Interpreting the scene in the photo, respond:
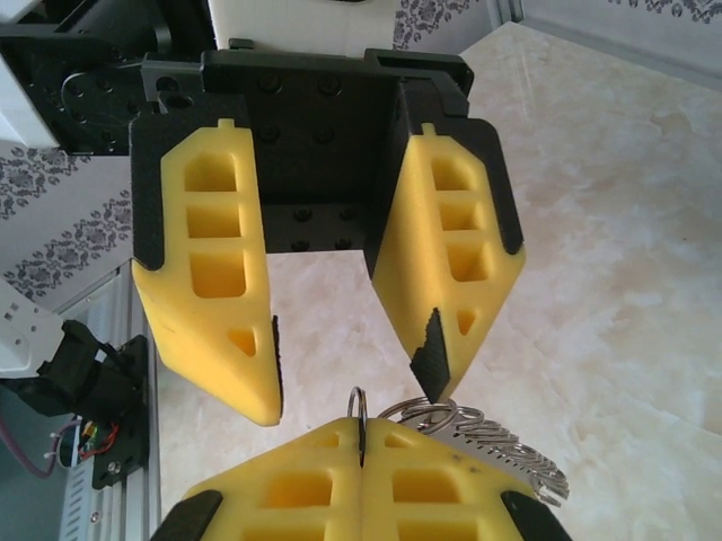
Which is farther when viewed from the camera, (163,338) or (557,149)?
(557,149)

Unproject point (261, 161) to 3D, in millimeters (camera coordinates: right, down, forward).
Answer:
(-30, -34, 134)

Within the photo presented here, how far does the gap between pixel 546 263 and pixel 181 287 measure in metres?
0.39

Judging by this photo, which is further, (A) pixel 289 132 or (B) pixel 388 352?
(B) pixel 388 352

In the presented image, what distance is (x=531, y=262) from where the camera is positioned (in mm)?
425

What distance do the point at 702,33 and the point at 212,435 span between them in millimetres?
677

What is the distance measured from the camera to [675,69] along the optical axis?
0.51 meters

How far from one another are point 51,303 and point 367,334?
0.63 meters

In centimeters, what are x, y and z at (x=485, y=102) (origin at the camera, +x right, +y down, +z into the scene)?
(17.1, -23.8, 60.7)

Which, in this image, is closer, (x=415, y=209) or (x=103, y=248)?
(x=415, y=209)

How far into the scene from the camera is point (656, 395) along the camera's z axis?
31.5 centimetres

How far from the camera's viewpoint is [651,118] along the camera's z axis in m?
0.46

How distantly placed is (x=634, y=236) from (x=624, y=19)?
33.6 cm

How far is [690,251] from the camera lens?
1.197ft

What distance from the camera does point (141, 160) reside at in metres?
0.10

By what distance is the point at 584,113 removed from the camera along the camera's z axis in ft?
1.68

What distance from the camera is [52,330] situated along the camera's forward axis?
45.0cm
